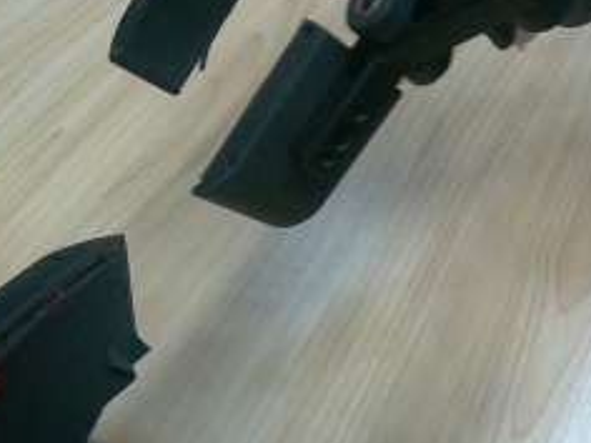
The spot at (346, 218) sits 26.1 centimetres from the camera.
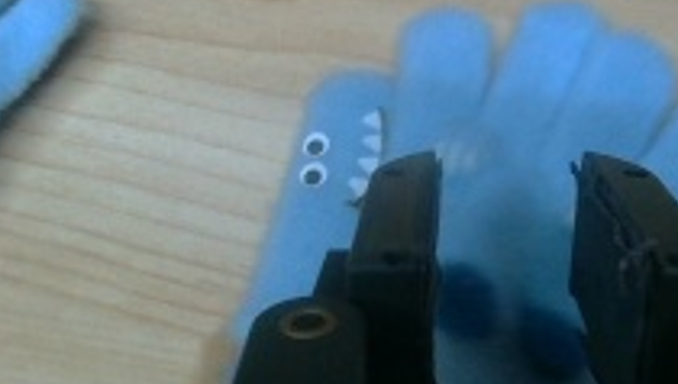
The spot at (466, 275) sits 11.0 centimetres from the camera.
